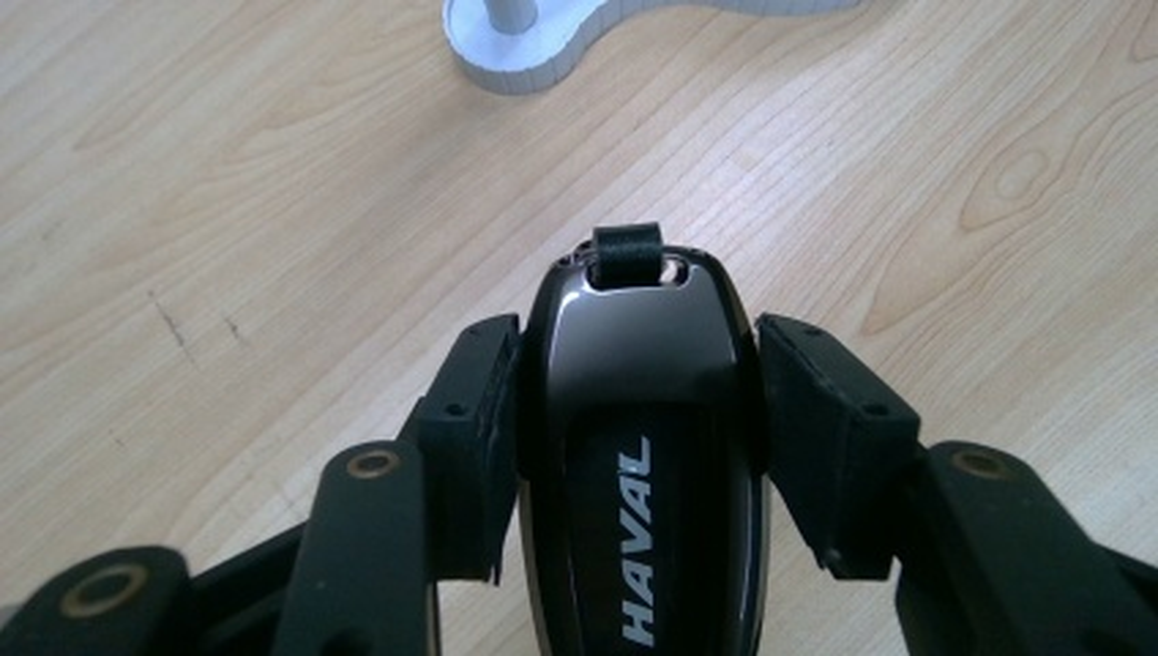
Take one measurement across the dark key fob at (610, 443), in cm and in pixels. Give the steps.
True size ≈ 3.8 cm
Edges: (520, 447), (760, 438)
Size in pixels = √((760 − 520)² + (447 − 438)²) = 240 px
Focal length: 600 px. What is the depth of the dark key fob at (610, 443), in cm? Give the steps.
Distance from the camera = focal length × true size / size in pixels = 600 × 3.8 / 240 = 9.5 cm
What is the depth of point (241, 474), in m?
0.23
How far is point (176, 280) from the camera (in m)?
0.25
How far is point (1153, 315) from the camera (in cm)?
21.2
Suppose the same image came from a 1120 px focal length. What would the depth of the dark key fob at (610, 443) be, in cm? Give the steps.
Distance from the camera = focal length × true size / size in pixels = 1120 × 3.8 / 240 = 17.7 cm
